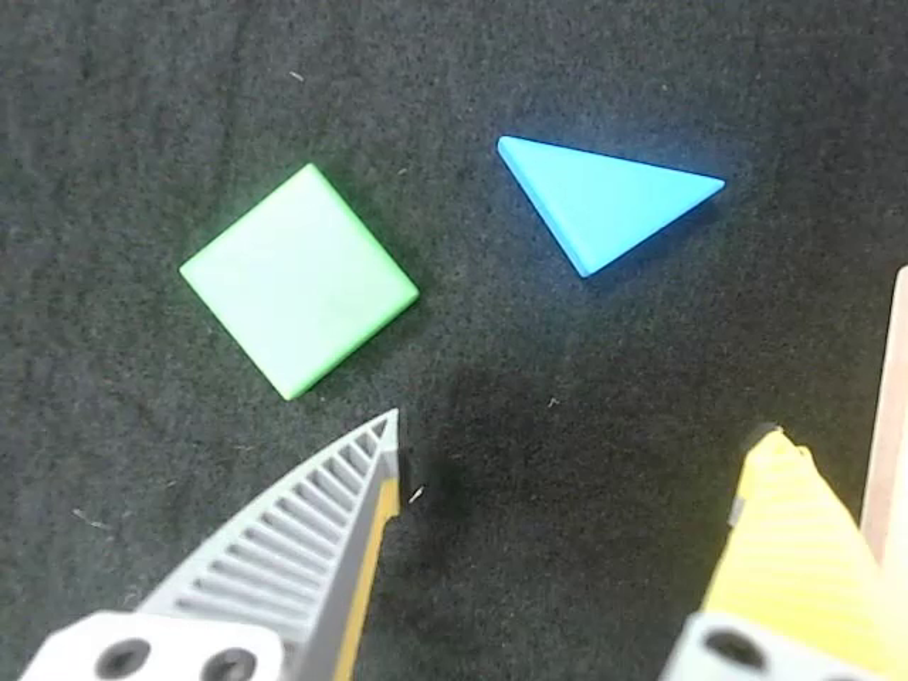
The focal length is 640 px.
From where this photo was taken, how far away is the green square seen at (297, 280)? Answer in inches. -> 5.2 in
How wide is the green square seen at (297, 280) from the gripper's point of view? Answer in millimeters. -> 35 mm
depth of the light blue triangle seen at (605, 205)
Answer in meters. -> 0.133 m
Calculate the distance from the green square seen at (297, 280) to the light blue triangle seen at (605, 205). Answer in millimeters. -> 65 mm
